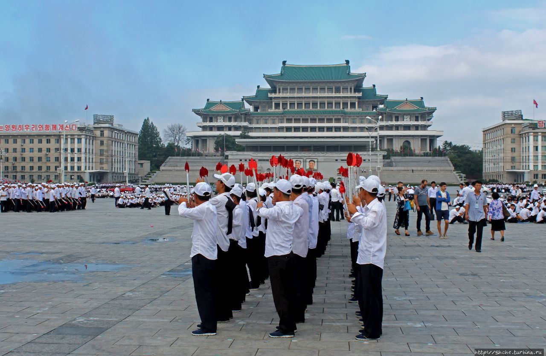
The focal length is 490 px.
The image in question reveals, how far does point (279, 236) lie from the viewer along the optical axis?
4848 millimetres

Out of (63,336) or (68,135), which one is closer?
(63,336)

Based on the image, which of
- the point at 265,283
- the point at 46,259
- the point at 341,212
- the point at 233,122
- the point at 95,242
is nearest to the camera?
the point at 265,283

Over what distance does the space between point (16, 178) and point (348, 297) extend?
257 ft

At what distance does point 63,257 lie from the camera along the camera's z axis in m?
9.28

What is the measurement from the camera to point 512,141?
76.8 meters

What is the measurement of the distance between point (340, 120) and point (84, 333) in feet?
221

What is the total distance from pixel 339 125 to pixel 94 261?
6247 centimetres

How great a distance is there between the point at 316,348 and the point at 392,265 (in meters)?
4.65

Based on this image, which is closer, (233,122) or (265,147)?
(265,147)

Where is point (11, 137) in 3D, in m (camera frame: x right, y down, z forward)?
(-39.76, -6.09, 74.56)

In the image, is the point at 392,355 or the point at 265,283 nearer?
the point at 392,355

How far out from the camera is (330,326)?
500cm

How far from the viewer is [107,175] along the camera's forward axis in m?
78.1

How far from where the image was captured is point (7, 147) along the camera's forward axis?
74750 mm

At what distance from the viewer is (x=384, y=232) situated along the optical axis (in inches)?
185

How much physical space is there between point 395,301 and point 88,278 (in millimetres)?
4441

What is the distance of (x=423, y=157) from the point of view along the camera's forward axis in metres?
63.6

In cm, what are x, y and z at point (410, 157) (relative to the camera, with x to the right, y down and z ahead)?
(1791, -272, 6391)

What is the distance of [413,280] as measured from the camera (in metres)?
7.31

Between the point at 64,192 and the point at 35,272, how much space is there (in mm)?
18039

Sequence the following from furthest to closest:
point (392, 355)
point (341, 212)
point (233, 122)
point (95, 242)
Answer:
point (233, 122), point (341, 212), point (95, 242), point (392, 355)

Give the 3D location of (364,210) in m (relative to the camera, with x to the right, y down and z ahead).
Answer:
(1.05, 0.38, 5.61)
